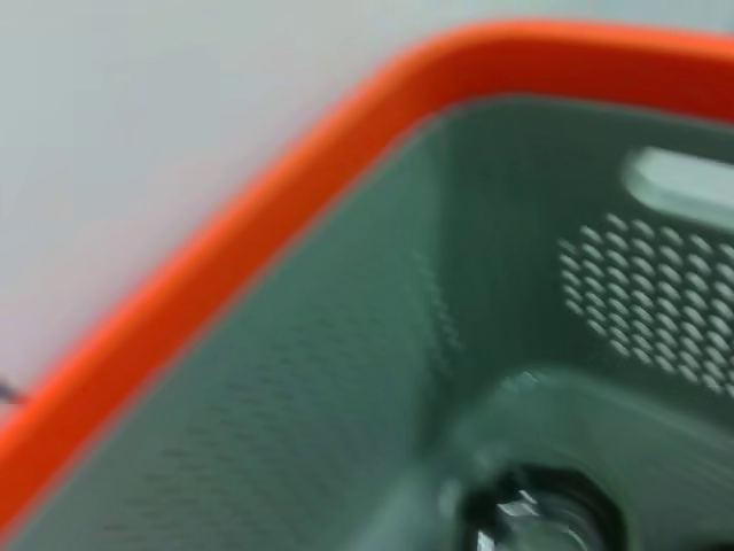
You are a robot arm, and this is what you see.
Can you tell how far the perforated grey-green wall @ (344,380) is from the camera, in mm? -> 281
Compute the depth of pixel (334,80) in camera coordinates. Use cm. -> 25
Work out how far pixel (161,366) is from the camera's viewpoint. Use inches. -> 9
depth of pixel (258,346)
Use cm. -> 24
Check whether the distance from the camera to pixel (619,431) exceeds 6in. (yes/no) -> yes
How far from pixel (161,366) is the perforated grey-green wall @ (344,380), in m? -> 0.09
